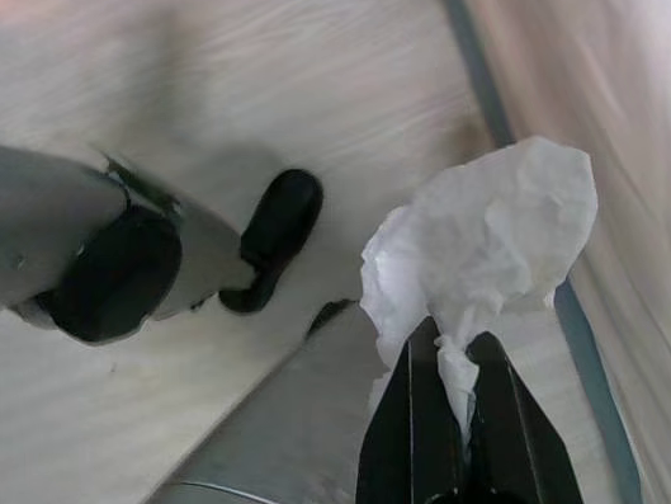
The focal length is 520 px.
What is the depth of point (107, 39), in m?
0.64
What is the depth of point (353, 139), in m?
0.61
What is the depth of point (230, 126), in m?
0.63
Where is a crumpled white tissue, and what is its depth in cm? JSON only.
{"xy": [486, 239], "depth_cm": 9.6}
